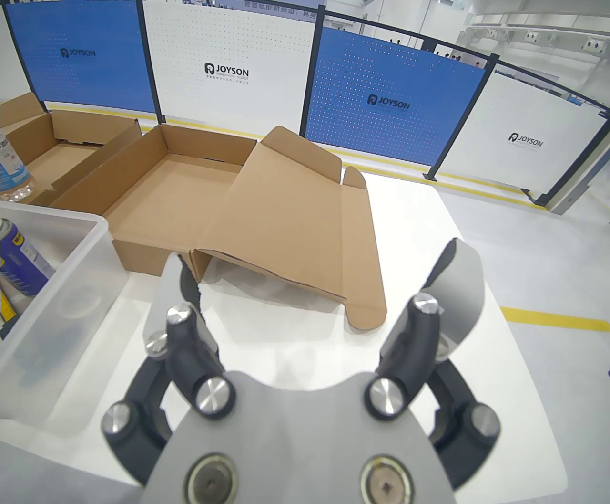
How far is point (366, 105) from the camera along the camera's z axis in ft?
6.968

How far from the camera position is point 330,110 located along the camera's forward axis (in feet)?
7.182

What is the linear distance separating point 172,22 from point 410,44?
80.01 inches

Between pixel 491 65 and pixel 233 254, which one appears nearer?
pixel 233 254

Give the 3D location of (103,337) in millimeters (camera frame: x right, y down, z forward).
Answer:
(-228, 107, 244)

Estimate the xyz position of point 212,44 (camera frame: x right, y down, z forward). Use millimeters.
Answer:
(-797, -1715, 1877)

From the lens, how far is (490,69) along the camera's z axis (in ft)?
5.879

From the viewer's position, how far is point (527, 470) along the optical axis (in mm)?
211

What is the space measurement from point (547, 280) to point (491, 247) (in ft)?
1.485

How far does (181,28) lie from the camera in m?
1.799

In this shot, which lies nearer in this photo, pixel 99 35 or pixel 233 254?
pixel 233 254

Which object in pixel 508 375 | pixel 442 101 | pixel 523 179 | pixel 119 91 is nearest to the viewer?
pixel 508 375

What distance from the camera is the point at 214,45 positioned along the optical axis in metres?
1.885

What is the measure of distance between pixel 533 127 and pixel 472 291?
10.287 feet

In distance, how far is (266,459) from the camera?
0.152 ft

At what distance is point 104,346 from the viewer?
238 mm

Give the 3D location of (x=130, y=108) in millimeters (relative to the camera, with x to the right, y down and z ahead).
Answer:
(-1844, -1420, 2299)

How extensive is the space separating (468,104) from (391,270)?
8.209 ft

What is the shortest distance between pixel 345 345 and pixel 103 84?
3.288 m

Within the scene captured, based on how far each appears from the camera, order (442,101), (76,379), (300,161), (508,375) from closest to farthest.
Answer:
(76,379) < (508,375) < (300,161) < (442,101)

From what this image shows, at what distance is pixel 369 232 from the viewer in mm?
431

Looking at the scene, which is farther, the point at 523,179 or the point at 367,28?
the point at 523,179

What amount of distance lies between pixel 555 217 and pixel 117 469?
3687mm
